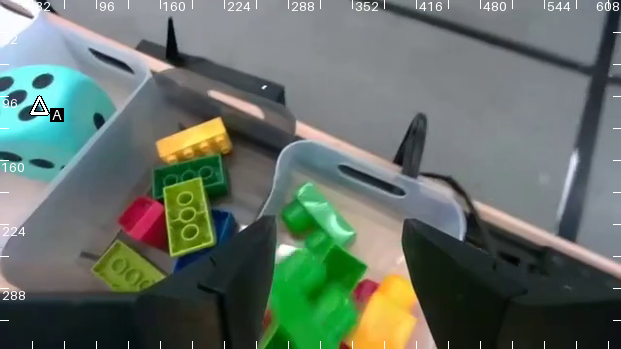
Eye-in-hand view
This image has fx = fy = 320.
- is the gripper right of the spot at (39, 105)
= Yes
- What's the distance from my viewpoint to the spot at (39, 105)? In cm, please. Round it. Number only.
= 25
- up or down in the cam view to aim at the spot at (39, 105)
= up
